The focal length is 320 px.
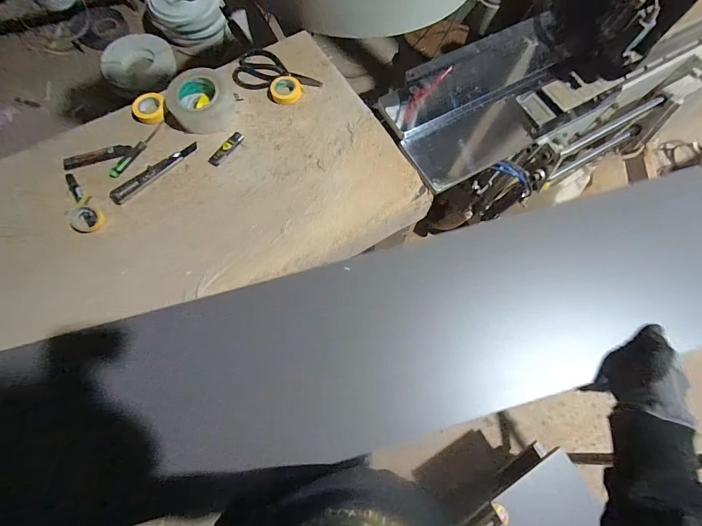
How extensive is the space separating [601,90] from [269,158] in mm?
762

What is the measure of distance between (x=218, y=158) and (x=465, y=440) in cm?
143.0

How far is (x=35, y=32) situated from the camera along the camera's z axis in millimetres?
1844

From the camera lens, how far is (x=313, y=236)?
0.599m

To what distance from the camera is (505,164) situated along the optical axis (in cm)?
74.8

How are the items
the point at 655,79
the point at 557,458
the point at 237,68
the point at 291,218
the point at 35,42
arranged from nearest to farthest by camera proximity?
the point at 291,218 < the point at 237,68 < the point at 655,79 < the point at 557,458 < the point at 35,42

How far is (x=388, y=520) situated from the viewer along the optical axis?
13.23 inches

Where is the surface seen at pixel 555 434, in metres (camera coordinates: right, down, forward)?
(0.870, 0.733, 1.372)

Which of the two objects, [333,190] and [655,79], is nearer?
[333,190]

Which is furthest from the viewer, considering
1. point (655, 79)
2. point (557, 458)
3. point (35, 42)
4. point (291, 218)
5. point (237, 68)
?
point (35, 42)

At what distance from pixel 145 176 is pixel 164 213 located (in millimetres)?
95

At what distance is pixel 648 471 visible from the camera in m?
0.364

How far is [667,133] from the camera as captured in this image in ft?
6.501

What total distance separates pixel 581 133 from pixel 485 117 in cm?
33.5

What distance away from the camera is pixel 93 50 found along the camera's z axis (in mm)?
2038

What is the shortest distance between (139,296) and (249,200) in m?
0.252

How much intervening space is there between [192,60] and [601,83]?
2186 millimetres

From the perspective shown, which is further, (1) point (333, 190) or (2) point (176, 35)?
(2) point (176, 35)

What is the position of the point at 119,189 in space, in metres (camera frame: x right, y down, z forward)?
(-0.443, -0.140, 0.616)

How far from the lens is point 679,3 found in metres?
0.565

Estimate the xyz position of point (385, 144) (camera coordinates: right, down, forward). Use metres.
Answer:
(0.071, -0.243, 0.659)

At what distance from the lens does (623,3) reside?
0.628 m

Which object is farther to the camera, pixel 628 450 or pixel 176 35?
pixel 176 35
